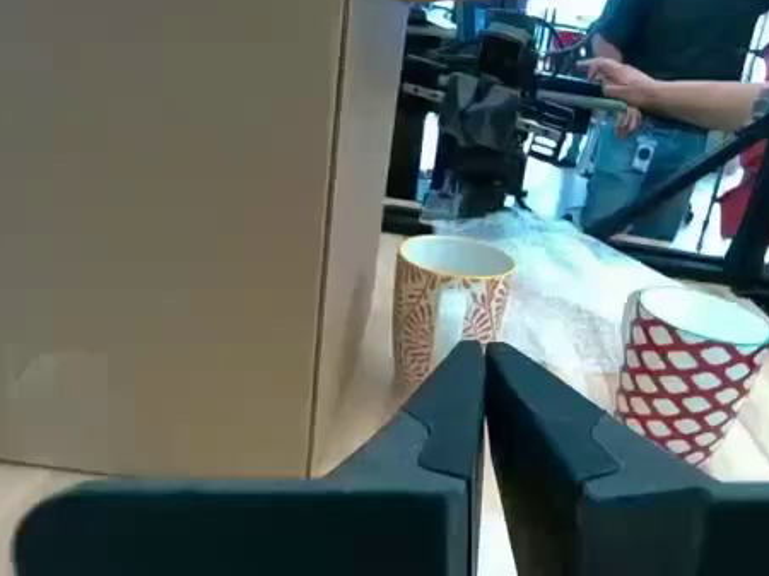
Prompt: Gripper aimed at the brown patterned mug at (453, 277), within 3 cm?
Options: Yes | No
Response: No

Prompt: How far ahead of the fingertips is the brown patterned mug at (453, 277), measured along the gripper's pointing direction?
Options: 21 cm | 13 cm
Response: 21 cm

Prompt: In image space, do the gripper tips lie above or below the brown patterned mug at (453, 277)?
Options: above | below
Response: below

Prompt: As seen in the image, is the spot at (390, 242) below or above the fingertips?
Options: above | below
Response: above

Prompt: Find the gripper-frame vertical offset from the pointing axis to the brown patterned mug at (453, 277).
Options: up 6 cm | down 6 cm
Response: down 6 cm

